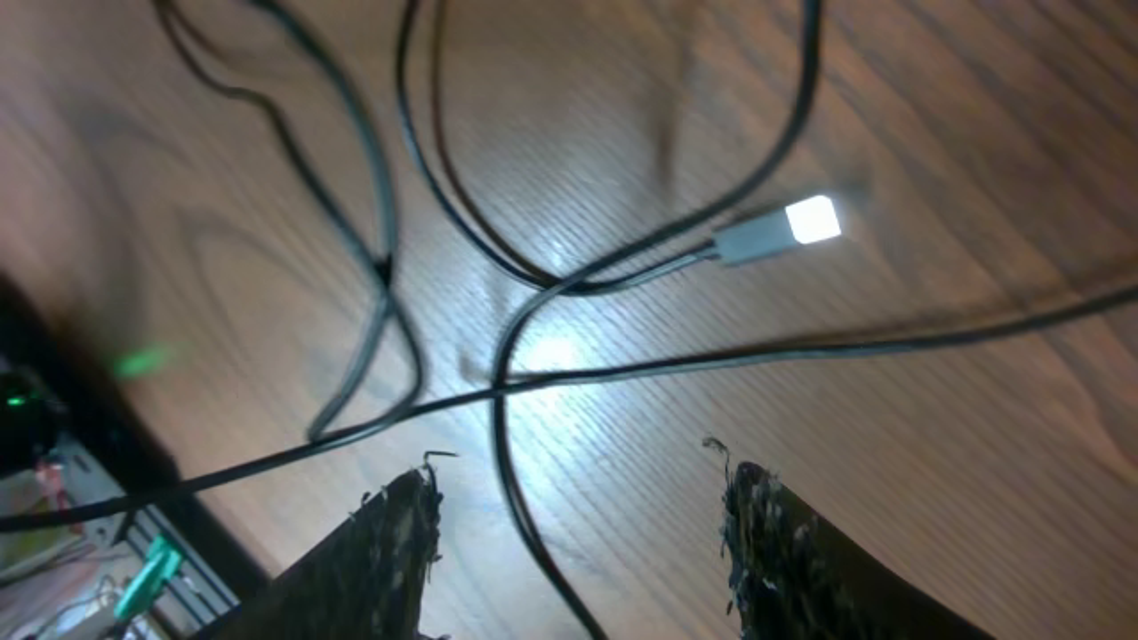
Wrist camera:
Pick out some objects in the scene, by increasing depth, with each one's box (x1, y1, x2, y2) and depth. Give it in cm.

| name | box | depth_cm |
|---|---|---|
| grey cable connector | [713, 196, 841, 265] | 18.1 |
| green plastic part | [114, 535, 183, 620] | 36.7 |
| black electronic device | [0, 279, 268, 606] | 37.3 |

